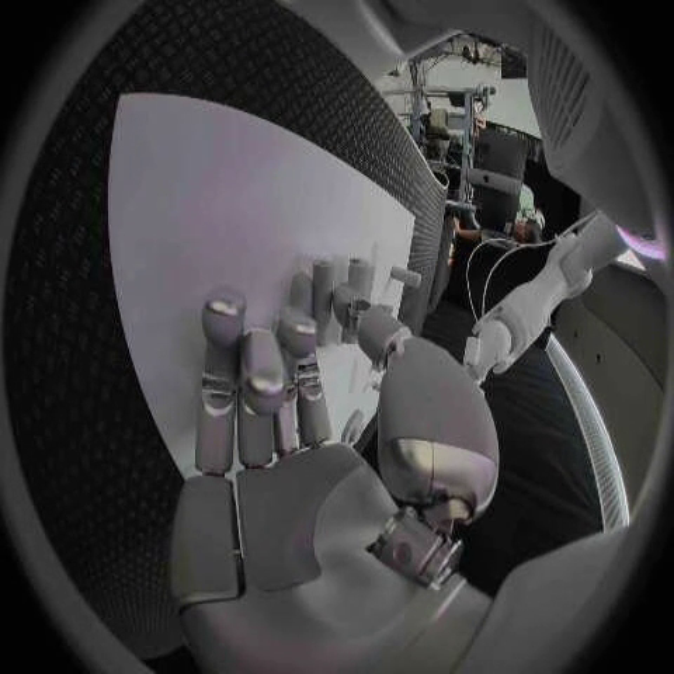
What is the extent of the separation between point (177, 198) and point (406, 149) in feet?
1.00

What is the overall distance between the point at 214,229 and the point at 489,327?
500 mm

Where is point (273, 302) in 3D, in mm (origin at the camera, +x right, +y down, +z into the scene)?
(-40, -19, 123)

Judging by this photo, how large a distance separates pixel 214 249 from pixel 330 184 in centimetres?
9.8

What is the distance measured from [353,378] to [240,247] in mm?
214

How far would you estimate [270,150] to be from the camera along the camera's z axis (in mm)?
88

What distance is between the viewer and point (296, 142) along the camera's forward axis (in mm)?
98

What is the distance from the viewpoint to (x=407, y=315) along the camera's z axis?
443mm

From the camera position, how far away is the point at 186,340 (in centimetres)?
8.3

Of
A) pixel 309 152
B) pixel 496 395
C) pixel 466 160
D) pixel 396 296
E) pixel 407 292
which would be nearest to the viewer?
pixel 309 152

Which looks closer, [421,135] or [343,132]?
[343,132]

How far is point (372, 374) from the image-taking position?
0.33 meters

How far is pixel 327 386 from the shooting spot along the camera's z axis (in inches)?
8.53

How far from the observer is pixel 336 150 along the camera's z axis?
12.6cm

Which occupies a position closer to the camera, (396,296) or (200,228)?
(200,228)

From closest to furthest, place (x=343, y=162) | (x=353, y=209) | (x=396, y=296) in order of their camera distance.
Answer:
(x=343, y=162)
(x=353, y=209)
(x=396, y=296)

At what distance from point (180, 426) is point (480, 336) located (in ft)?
1.70

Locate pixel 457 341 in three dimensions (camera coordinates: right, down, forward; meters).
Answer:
(1.229, 0.041, 1.623)

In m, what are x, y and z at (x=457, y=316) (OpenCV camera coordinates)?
(1.512, -0.195, 1.991)

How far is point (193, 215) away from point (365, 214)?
16.0cm

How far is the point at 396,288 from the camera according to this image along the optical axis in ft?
1.03

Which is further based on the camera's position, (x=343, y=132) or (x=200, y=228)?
(x=343, y=132)

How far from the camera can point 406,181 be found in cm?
24.7
